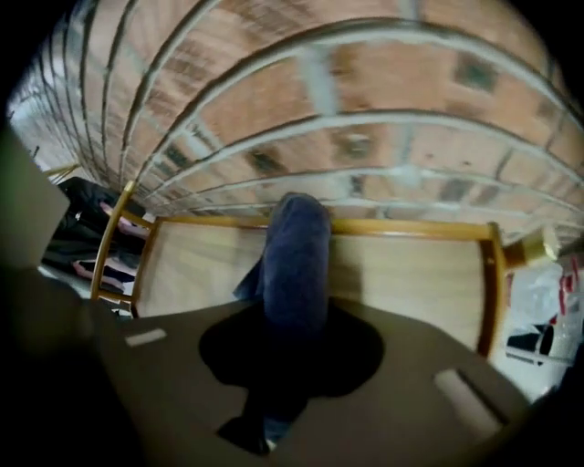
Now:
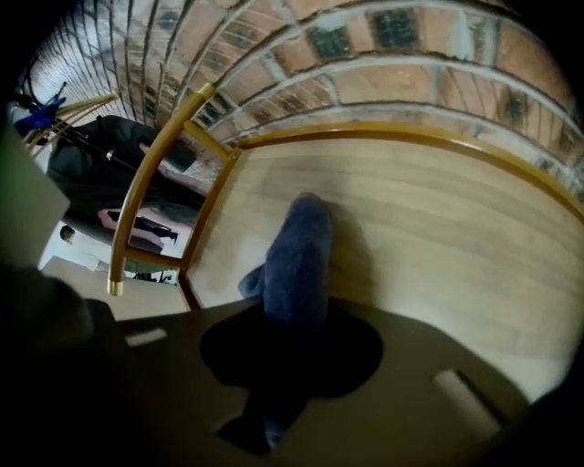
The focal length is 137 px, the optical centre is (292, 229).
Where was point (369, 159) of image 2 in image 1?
[186, 238]
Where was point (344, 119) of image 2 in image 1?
[201, 199]
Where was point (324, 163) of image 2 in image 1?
[176, 240]
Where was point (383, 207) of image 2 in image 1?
[182, 266]
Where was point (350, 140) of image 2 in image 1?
[185, 225]
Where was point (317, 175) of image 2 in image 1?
[173, 248]
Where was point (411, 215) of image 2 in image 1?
[188, 269]
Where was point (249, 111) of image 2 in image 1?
[160, 194]
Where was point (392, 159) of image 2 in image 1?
[192, 238]
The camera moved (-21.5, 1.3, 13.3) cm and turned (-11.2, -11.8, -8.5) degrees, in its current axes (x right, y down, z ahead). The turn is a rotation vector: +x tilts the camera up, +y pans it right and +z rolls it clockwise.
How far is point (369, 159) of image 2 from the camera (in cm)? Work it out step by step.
In image 1: (186, 238)
Lens distortion: too large to triangulate
Depth ≈ 11.2 cm
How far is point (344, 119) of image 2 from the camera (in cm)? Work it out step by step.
In image 1: (201, 199)
Lens distortion: too large to triangulate
Depth ≈ 16.9 cm
